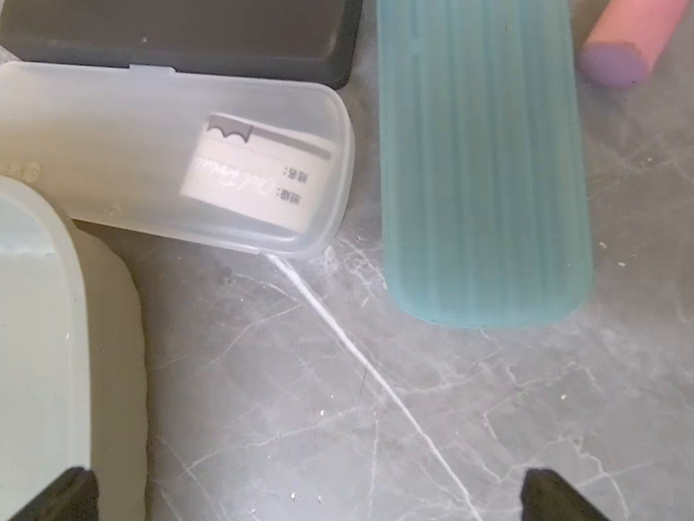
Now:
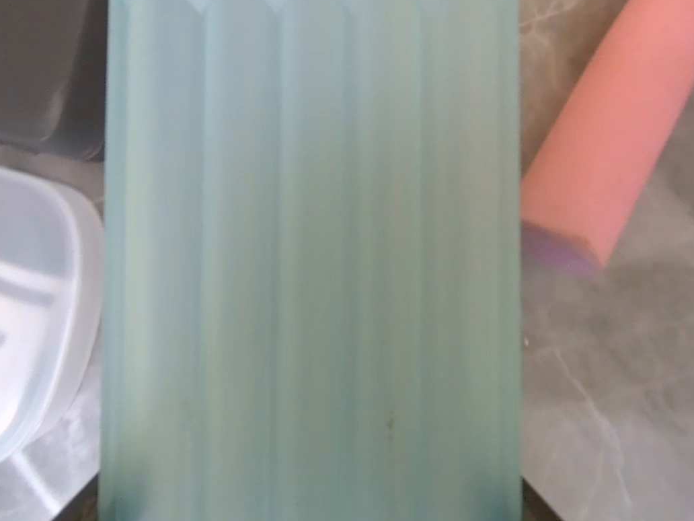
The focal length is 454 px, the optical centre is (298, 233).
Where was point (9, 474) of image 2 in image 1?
[289, 286]
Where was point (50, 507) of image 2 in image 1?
[314, 305]
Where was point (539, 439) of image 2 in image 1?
[671, 225]
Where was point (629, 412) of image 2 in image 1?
out of view
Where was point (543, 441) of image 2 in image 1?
[674, 226]
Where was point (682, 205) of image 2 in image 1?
out of view
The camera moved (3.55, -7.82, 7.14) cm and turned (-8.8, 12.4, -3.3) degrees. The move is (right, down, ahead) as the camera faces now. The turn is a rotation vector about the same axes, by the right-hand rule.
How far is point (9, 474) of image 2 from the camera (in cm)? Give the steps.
Match in image 1: (289, 286)
Lens distortion: small, but non-square pixels can throw off triangulation
Depth by eye ≈ 13.6 cm
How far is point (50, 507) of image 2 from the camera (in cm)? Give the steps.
Match in image 1: (314, 305)
Lens distortion: small, but non-square pixels can throw off triangulation
Depth by eye ≈ 13.5 cm
